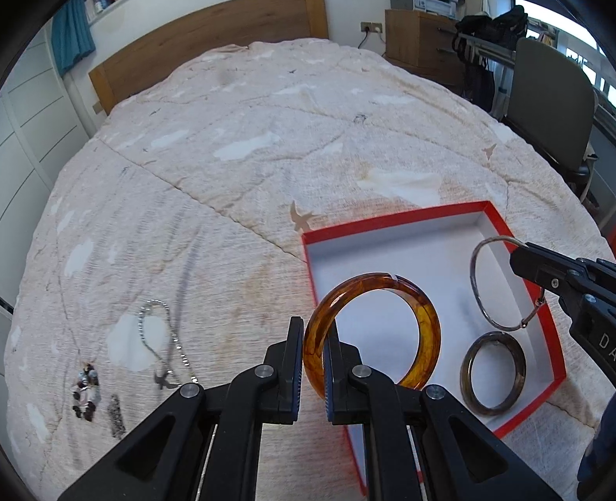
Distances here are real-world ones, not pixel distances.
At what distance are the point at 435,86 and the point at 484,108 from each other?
111.0 cm

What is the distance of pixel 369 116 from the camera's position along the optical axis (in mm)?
405

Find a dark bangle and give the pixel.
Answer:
[493,374]

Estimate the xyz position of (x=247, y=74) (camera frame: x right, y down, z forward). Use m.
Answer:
(-0.227, -0.664, 0.703)

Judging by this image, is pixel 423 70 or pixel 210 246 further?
pixel 423 70

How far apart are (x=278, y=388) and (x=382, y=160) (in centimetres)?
31.1

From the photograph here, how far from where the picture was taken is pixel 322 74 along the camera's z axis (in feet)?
2.044

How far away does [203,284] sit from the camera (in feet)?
0.720

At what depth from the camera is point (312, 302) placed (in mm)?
198

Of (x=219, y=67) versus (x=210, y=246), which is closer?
(x=210, y=246)

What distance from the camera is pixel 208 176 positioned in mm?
335

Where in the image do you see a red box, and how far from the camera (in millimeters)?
[388,220], 203 millimeters

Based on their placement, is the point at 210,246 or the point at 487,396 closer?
the point at 487,396

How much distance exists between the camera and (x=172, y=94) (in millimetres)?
726

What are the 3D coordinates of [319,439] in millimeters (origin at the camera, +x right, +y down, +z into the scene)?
(8, 137, 134)

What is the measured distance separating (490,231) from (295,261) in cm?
21.3

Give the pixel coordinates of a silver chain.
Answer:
(159, 340)

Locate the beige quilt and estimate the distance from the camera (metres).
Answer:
[268,133], 0.392 metres

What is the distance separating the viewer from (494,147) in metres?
0.308

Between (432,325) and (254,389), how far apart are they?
0.094 m

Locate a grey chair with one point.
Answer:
[551, 110]

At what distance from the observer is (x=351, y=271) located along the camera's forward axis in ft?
0.700

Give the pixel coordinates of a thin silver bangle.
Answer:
[478, 285]
